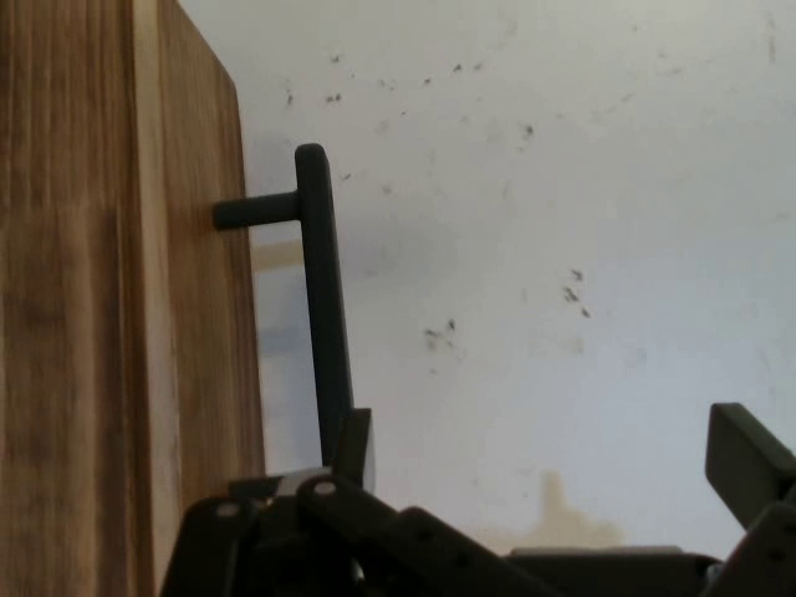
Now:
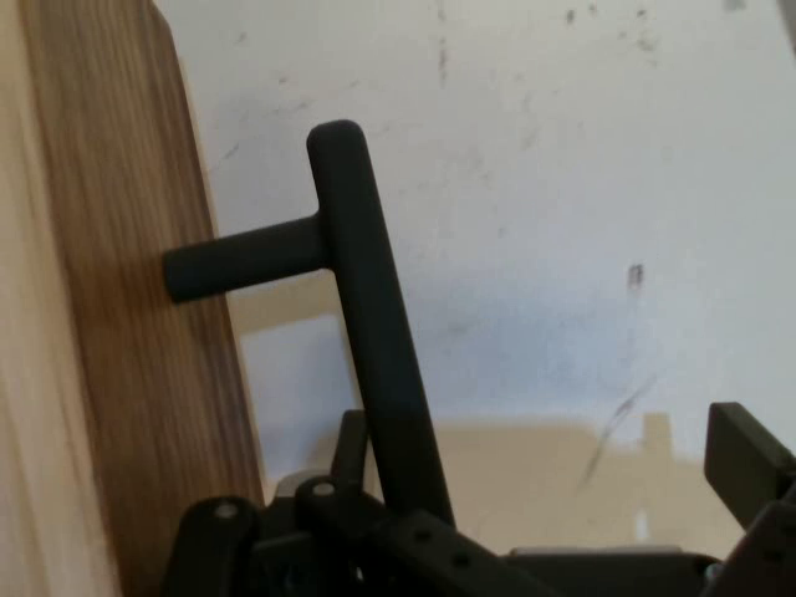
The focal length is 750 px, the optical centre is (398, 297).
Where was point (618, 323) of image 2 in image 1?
out of view
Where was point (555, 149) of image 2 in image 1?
out of view
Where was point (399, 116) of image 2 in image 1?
[745, 80]
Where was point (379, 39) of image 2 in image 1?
[732, 33]
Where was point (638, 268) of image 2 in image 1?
out of view
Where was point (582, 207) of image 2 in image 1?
out of view
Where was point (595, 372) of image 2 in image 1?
out of view
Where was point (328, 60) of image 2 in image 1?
[697, 44]
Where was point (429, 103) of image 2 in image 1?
[765, 74]
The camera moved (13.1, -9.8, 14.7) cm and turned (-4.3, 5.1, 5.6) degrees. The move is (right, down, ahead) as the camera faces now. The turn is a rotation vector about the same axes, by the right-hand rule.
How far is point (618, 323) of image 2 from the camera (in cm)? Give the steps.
Same point in image 1: out of view, so can't triangulate
Depth by eye ≈ 23.9 cm
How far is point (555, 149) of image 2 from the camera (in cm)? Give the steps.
Same point in image 1: out of view, so can't triangulate
Depth by eye ≈ 24.8 cm
